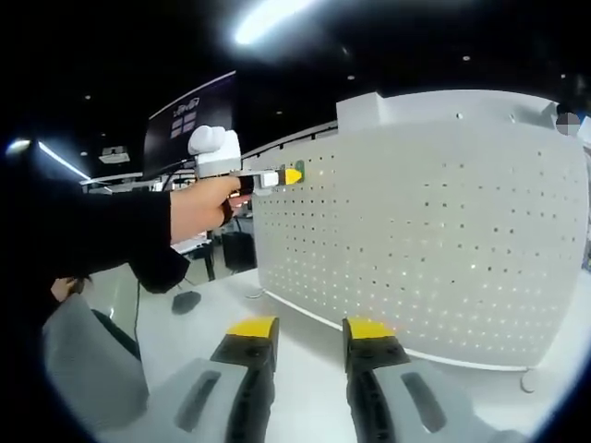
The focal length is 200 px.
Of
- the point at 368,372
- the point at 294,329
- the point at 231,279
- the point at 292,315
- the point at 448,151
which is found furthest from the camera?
the point at 231,279

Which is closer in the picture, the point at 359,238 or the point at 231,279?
the point at 359,238

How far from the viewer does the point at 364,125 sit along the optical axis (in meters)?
2.485

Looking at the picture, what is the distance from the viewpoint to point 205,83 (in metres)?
0.549

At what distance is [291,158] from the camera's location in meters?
0.382

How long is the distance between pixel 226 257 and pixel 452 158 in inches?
116.16

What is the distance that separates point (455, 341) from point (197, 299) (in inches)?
23.37

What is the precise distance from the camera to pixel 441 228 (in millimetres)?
212

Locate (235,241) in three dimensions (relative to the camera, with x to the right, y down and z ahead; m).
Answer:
(-0.960, 0.199, 2.499)

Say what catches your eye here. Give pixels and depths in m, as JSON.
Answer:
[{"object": "table", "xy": [305, 346], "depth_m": 0.312}, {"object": "pegboard", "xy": [425, 231], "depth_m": 0.229}]

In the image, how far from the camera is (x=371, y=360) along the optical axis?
6.4cm

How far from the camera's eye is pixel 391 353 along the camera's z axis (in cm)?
6.5

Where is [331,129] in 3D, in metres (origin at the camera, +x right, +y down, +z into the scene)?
(0.478, -1.891, 3.460)

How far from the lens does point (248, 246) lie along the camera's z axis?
257.1 cm

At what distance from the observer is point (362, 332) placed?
0.283 feet

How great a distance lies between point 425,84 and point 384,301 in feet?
9.412

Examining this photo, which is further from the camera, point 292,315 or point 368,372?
point 292,315

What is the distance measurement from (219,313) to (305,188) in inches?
14.20
